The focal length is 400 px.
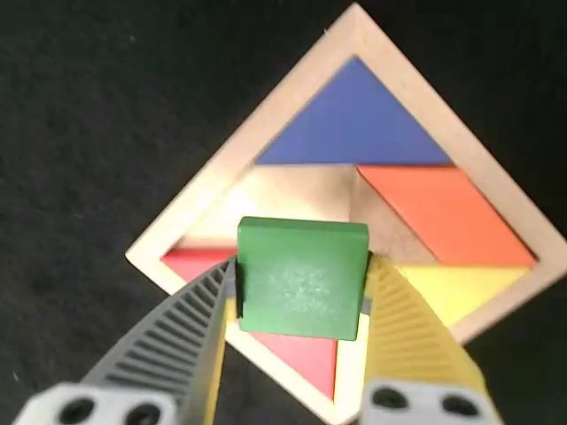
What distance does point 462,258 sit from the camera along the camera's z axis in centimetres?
15.0

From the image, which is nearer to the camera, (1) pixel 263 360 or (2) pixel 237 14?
(2) pixel 237 14

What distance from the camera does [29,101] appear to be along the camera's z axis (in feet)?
0.457

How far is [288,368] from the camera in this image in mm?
169

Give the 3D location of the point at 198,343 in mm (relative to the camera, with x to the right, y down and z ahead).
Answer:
(-17, 30, 89)

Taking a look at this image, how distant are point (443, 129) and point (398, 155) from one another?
0.016m

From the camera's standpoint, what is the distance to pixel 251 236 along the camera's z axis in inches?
4.57

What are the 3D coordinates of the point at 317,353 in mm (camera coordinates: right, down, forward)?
(18, 61, 167)

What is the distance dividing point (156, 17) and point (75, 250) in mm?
92

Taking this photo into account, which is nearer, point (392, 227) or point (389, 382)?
point (389, 382)

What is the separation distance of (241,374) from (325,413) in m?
0.040

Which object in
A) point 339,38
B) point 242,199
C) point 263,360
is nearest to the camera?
point 339,38

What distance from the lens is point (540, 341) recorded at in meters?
0.163

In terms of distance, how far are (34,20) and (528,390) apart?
0.780 ft

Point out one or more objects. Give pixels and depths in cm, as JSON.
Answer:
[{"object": "blue triangle", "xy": [354, 115], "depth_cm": 13.3}, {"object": "green square", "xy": [303, 296], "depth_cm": 12.1}, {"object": "wooden tray", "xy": [221, 182], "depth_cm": 14.4}]

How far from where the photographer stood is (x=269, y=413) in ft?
0.606

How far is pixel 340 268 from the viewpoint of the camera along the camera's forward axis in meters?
0.117

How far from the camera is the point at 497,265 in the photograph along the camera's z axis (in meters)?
0.150
